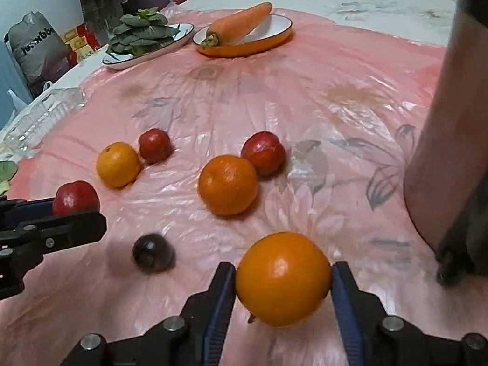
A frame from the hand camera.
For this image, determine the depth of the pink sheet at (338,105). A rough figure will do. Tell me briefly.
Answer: It's roughly 28 centimeters from the lens.
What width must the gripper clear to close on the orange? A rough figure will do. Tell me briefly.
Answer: Around 4 centimeters, I'd say.
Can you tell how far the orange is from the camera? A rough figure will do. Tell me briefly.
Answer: 10 centimeters.
